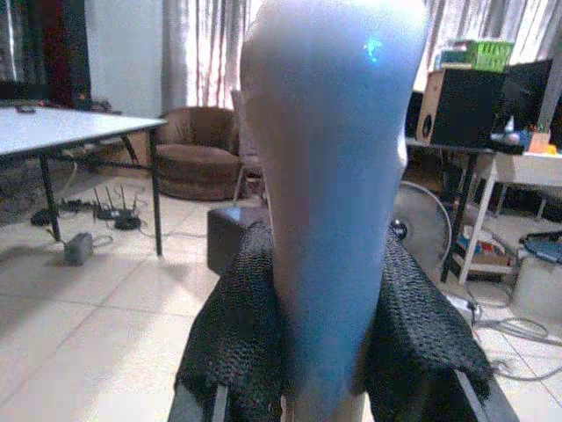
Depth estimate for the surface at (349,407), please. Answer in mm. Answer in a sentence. The surface at (349,407) lies at roughly 70 millimeters from the camera.
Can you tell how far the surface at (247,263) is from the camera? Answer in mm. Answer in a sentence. Measured from the camera, the surface at (247,263) is 70 millimeters away.
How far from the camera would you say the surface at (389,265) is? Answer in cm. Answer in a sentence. Relative to the camera, the surface at (389,265) sits at a depth of 7.0 centimeters.
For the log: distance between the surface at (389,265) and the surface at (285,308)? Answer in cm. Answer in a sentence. A straight line from the surface at (389,265) to the surface at (285,308) would be 2.3 centimeters long.
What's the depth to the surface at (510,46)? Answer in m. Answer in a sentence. The z-distance from the camera to the surface at (510,46) is 1.321 meters.
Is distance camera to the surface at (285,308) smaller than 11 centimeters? Yes
